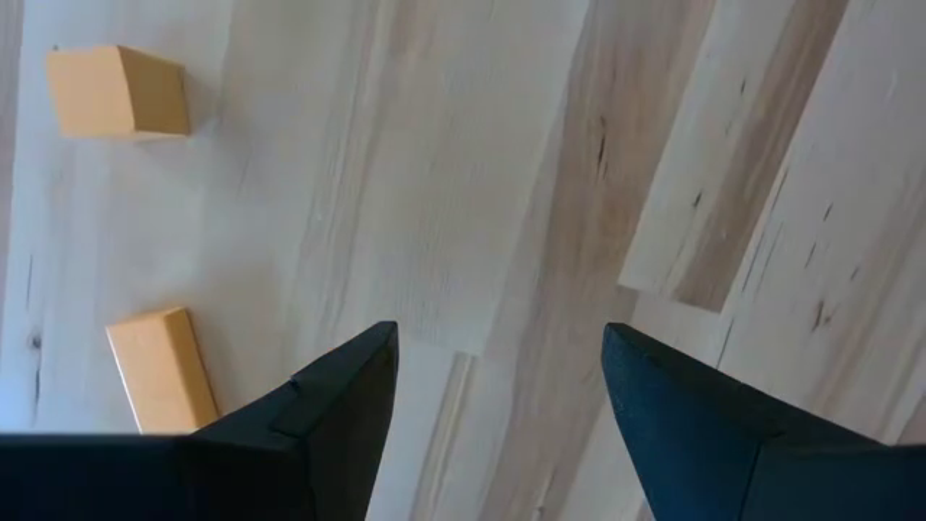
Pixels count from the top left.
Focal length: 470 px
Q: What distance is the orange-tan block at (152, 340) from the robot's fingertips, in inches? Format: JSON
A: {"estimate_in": 6.8}
